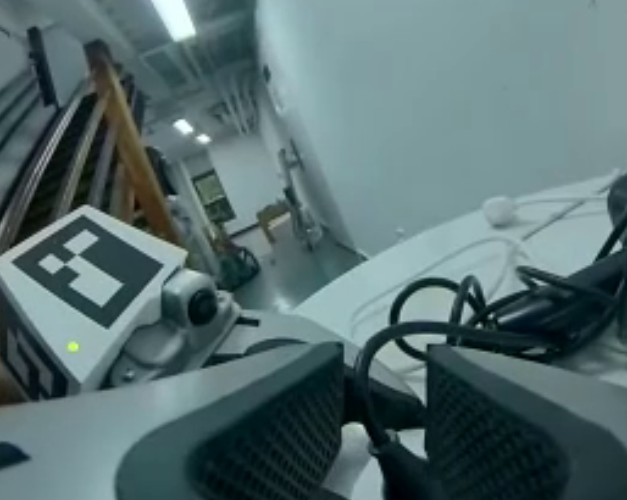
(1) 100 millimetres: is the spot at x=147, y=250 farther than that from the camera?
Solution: Yes.
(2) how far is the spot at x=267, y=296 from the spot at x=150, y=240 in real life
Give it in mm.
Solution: 3214 millimetres.
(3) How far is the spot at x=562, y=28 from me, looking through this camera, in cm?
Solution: 37.9 centimetres.
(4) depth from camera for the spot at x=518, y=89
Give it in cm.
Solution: 53.3 centimetres.
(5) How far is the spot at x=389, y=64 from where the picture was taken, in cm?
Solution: 95.6 centimetres.
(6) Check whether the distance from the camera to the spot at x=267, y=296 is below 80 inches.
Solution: No.
